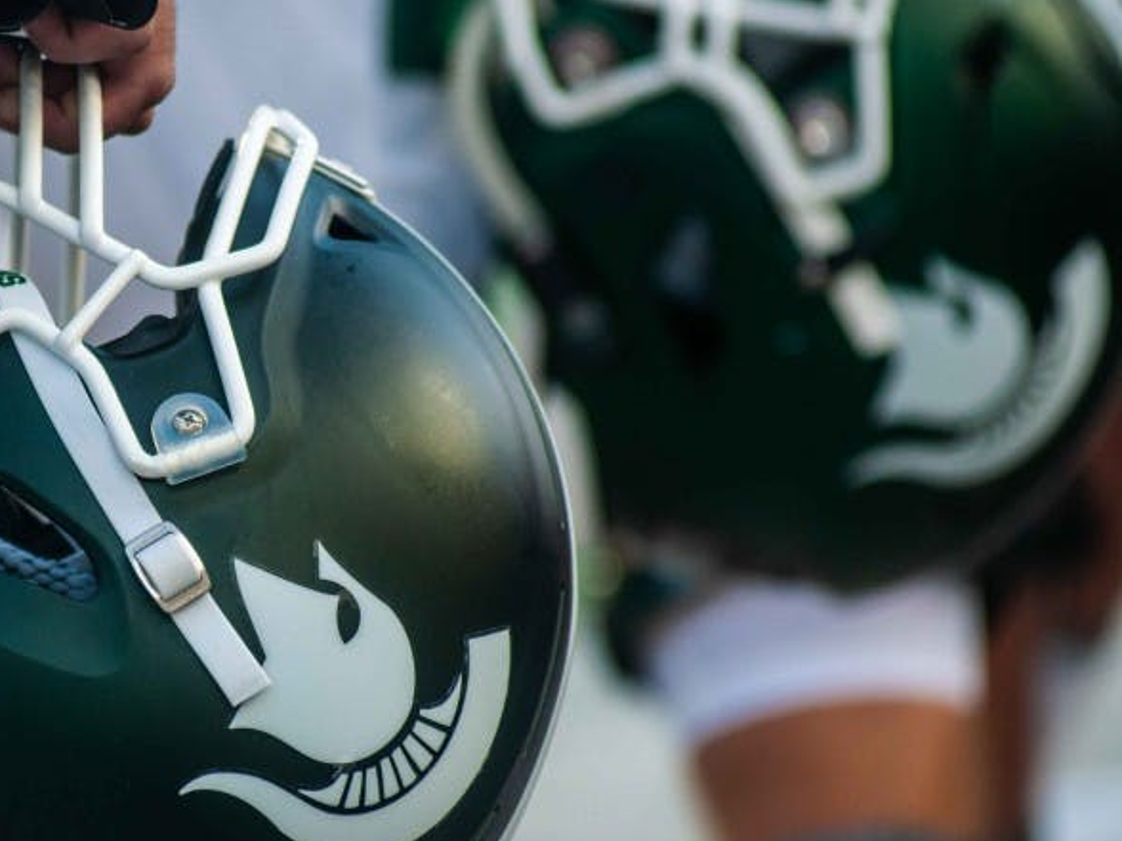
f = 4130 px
Seen from the camera, the helmet ear hole located at [8, 538] lies at a depth of 1.34 metres.
A grasp on the spartan helmet logo located at [357, 719] requires a jaw opening of about 0.10 metres.
